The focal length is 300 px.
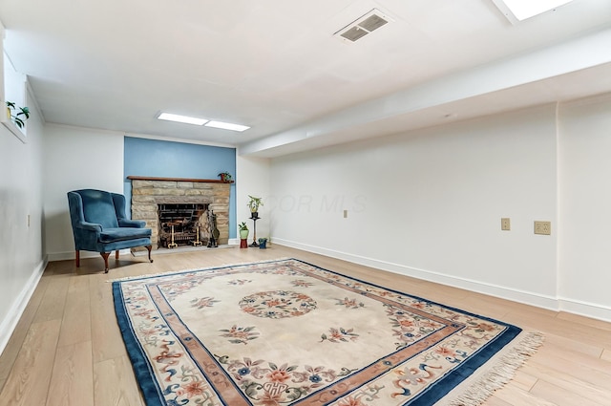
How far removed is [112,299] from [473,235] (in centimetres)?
382

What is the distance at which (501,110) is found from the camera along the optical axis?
9.80ft

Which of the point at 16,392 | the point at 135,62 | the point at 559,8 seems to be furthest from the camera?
the point at 135,62

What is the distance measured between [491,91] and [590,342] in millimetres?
2025

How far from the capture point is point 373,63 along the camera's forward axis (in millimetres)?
2561

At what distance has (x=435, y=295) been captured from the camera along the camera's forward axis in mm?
3098

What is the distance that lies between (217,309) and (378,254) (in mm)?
2525

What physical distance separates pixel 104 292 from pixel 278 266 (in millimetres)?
2106

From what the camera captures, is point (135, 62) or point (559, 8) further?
point (135, 62)

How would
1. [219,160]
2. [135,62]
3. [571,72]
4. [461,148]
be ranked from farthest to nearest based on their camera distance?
[219,160] → [461,148] → [135,62] → [571,72]

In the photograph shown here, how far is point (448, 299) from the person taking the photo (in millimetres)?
2975

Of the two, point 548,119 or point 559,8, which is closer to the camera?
point 559,8

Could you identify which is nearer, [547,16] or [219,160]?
[547,16]

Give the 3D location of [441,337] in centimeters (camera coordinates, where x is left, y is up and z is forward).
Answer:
(-98, -97, 213)

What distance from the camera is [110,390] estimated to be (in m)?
1.52

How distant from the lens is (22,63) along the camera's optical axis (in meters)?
2.56

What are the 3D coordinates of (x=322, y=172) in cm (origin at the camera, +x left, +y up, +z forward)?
(-30, 55, 538)

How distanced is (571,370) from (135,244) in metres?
4.78

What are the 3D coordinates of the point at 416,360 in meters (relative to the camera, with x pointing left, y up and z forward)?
(-0.69, -0.97, 1.83)

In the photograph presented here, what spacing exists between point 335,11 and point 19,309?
343 centimetres

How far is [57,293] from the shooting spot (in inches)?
120

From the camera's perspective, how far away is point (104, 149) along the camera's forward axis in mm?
5039

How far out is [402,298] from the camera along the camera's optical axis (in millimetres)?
2955
